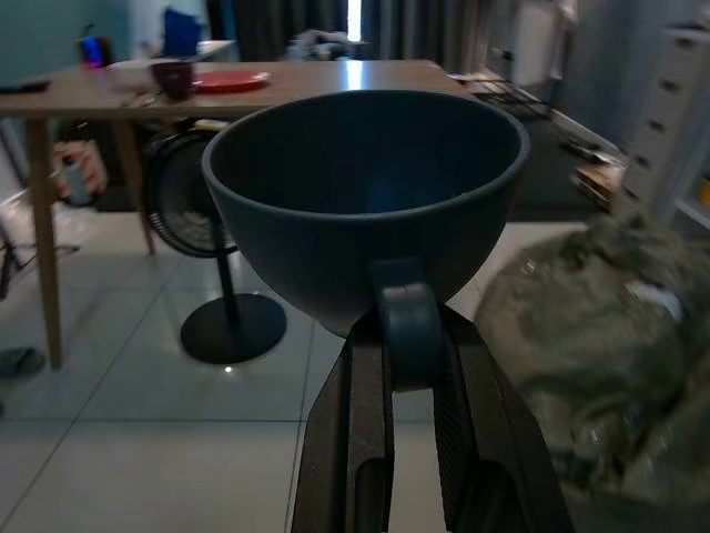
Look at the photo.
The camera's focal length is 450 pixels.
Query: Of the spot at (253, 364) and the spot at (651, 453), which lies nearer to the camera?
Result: the spot at (651, 453)
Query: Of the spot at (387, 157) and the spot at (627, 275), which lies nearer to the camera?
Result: the spot at (387, 157)
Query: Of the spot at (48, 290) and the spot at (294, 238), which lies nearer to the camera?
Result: the spot at (294, 238)
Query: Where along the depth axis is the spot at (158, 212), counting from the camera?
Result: 113.2 centimetres
